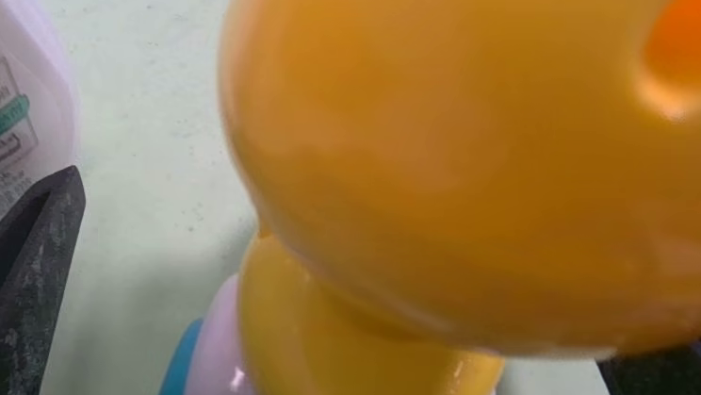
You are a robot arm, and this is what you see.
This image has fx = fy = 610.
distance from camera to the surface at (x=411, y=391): 7.9 cm
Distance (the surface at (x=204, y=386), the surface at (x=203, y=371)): 0.2 cm
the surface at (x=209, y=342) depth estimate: 9.2 cm
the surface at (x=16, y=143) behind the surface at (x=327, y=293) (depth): 2.7 cm
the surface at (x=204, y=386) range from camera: 9.0 cm
